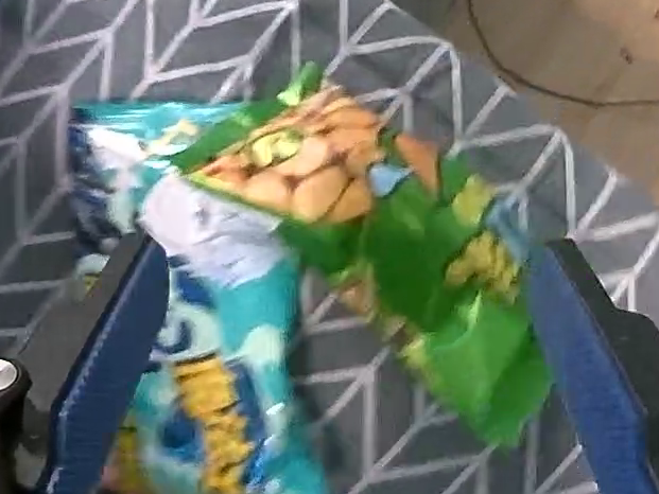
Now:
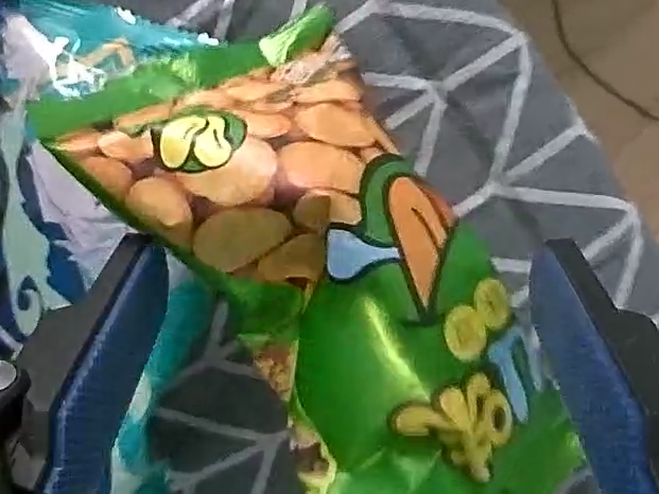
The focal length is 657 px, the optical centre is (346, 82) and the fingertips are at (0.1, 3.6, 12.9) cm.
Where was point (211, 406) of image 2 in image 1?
[318, 363]
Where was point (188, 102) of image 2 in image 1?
[254, 135]
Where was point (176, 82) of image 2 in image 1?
[240, 128]
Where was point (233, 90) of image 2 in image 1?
[278, 123]
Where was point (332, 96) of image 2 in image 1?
[341, 105]
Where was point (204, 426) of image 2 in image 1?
[316, 379]
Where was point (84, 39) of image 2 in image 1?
[154, 128]
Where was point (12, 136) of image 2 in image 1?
[122, 209]
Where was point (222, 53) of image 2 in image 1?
[257, 107]
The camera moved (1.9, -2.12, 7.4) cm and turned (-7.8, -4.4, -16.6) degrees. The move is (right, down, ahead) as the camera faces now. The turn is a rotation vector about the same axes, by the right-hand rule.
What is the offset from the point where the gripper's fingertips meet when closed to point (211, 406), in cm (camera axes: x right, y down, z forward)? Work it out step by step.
Same point in image 1: (318, 363)
Lens distortion: too large to triangulate
Depth by eye: about 15.6 cm
Right of the camera: about -3.6 cm
Down from the camera: about 8.6 cm
Offset = (right, down, depth) - fingertips = (-3.6, 8.6, 15.6) - (0.1, 3.6, 12.9) = (-3.7, 5.0, 2.7) cm
Would closing now pinch that exact spot? no
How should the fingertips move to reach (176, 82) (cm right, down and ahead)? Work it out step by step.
Same point in image 1: (240, 128)
Lens distortion: small
Corrected for the turn = (240, 128) rotated by (7.8, 4.4, 16.6) degrees = (295, 15)
Shift in x = 295 - 176 = 119 px
Pixels from centre = 295 - 346 = -51 px
Depth = (focal length * move right - pixels from centre * move ahead) / shift = (657 * 1.9 - (-51) * 7.4) / 119 = (1248.3 - (-377.4)) / 119 = 1625.7 / 119 = 13.7 cm
Right of the camera = (x - centre x) * depth / focal length = (176 - 346) * 13.7 / 657 = -3.5 cm
Down from the camera = (y - centre y) * depth / focal length = (82 - 82) * 13.7 / 657 = 0.0 cm
Offset = (right, down, depth) - fingertips = (-3.5, 0.0, 13.7) - (0.1, 3.6, 12.9) = (-3.6, -3.6, 0.8) cm
Would closing now pinch that exact spot? no
